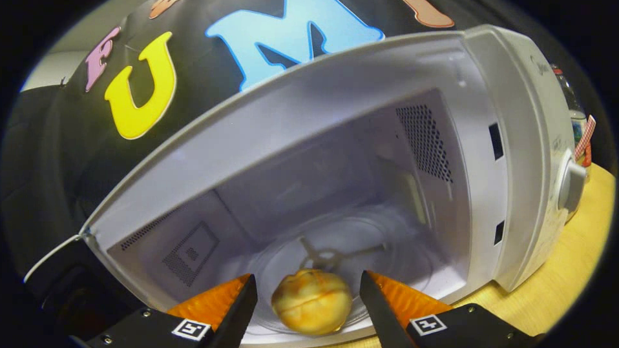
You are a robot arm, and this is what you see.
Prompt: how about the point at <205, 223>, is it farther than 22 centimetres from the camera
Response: yes

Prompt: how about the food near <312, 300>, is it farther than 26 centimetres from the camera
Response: no

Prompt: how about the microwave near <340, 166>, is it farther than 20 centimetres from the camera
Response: yes

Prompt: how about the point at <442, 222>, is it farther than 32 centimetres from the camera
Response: no

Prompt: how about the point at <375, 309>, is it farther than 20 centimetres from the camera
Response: no

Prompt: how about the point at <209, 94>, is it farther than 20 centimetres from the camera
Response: yes

